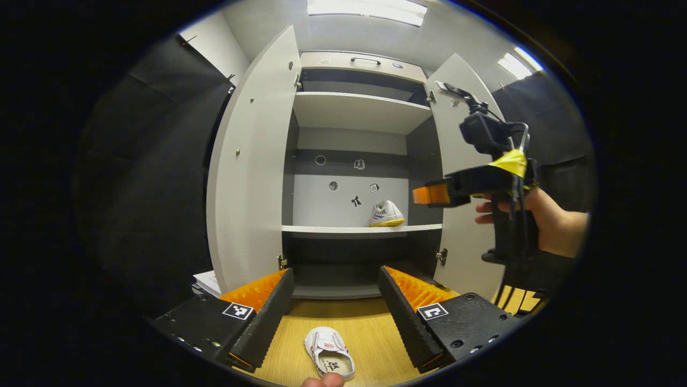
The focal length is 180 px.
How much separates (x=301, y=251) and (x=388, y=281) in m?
0.616

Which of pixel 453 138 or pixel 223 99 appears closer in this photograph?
pixel 453 138

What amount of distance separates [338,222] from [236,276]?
557 mm

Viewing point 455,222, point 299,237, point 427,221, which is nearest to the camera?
point 455,222

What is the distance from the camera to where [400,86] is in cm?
54.6

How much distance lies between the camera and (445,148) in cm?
43.7

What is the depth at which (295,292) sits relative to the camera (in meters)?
0.394

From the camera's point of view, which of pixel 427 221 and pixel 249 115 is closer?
pixel 249 115

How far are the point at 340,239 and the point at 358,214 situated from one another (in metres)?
0.145

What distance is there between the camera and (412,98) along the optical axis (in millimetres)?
600

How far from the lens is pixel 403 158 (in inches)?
28.83

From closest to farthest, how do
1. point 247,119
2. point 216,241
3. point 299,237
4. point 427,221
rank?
1. point 216,241
2. point 247,119
3. point 427,221
4. point 299,237

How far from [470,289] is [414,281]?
1.171 feet

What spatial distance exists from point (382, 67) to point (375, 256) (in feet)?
2.921

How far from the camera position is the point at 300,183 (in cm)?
70.4

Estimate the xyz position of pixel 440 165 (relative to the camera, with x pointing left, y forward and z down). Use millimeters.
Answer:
(-311, 473, -108)

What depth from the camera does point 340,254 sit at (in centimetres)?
68.1

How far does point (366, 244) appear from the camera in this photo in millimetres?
686

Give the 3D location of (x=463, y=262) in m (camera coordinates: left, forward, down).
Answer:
(-0.309, 0.323, 0.190)

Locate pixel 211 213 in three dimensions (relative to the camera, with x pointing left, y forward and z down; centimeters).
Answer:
(14.2, 14.6, 2.1)

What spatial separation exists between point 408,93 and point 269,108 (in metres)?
0.628

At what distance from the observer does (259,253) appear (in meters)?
0.278

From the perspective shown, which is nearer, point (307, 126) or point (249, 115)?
point (249, 115)
